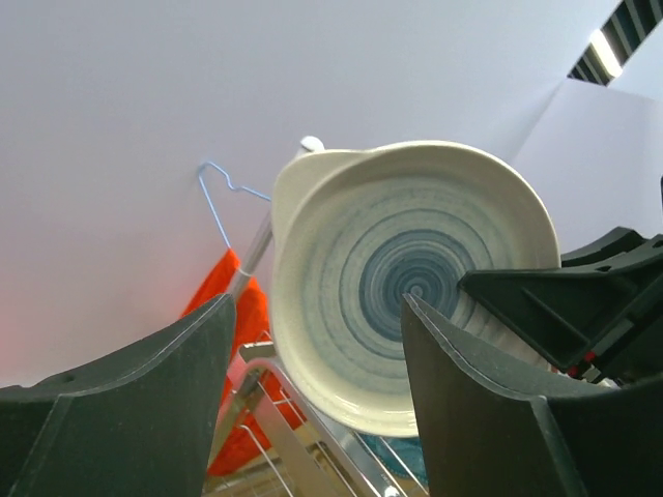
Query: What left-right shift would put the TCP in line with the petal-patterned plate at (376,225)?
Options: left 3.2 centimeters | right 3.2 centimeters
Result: right 3.2 centimeters
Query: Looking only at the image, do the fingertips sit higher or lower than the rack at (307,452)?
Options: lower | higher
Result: higher
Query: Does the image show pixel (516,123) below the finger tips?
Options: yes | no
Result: no
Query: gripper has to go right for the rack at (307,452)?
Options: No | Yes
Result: No
